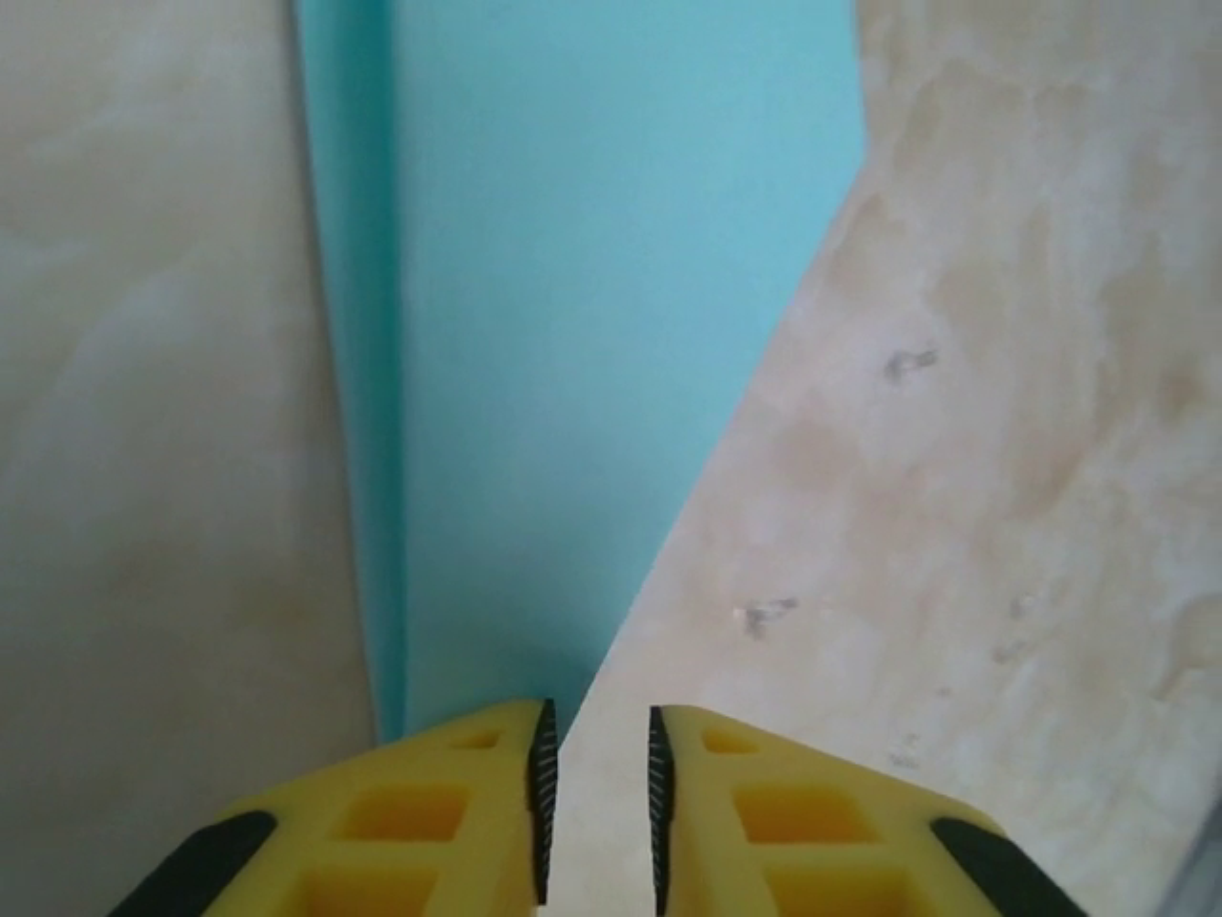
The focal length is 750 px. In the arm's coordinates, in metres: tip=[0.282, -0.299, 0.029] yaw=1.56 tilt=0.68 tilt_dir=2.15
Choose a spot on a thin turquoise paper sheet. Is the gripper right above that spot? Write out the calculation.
Thin turquoise paper sheet: at (617, 176)
Spot straight below the gripper: (564, 711)
Gap right in the image: about 0.006 m
Gap up in the image: about 0.071 m
Image right, in the arm's axes = (cos(yaw), sin(yaw)) = (cos(1.56), sin(1.56)) = (0.011, 1.000)
Image up, in the arm's axes = (-sin(yaw), cos(yaw)) = (-1.000, 0.011)
Move = gap right * image right + gap up * image up = 0.006 * (0.011, 1.000) + 0.071 * (-1.000, 0.011) = (-0.071, 0.007) m
Goal = tip + move = (0.282, -0.299) + (-0.071, 0.007) = (0.211, -0.292) m
Length of the move = sqrt((-0.071)^2 + 0.007^2) = 0.071 m
Lined up (within 0.02 m)? 0.071 >= 0.02, so no
